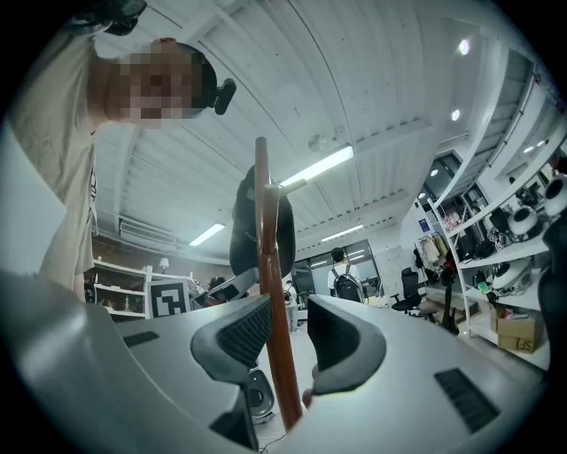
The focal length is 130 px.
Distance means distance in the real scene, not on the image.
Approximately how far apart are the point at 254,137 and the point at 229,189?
92.8 centimetres

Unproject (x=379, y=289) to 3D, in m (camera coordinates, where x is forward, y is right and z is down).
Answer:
(3.844, 3.158, 2.113)

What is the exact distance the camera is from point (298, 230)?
365.0 cm

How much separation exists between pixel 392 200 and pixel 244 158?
131.70 inches

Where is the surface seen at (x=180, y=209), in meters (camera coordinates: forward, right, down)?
(2.078, -2.008, -0.347)

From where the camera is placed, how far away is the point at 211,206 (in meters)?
2.19

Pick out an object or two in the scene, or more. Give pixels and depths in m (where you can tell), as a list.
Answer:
- pole [280,330]: 0.147 m
- cap [241,222]: 0.254 m
- backpack [346,285]

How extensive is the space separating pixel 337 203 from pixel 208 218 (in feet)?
8.94

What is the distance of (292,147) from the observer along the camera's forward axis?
1.50m

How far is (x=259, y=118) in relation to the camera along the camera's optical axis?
1.12m

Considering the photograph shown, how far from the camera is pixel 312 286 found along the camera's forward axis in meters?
5.05

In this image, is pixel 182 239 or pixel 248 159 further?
pixel 182 239

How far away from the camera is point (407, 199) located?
2.92 metres

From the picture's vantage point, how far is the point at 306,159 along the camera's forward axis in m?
1.68

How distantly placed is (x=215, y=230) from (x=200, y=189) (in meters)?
0.78

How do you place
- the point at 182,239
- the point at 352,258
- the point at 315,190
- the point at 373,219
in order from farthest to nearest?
1. the point at 352,258
2. the point at 373,219
3. the point at 182,239
4. the point at 315,190

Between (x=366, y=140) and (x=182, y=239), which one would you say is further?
(x=182, y=239)

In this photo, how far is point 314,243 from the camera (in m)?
4.88
